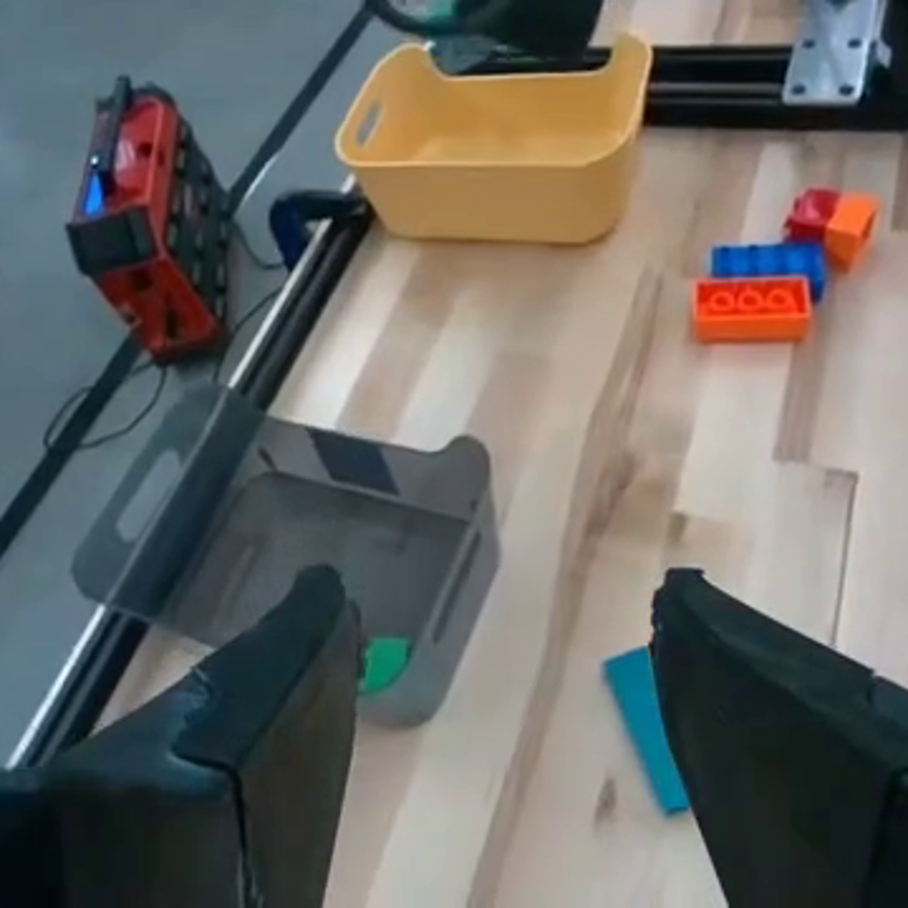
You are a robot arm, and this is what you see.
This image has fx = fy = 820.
The span of the orange block at 747,306 along its longest direction is 6.7cm.
From the green block at 384,646 to the long blue block at 631,677 it is 12.0cm.
Seen from the camera, of the long blue block at 631,677 and the red block at 815,203 the further one is the red block.
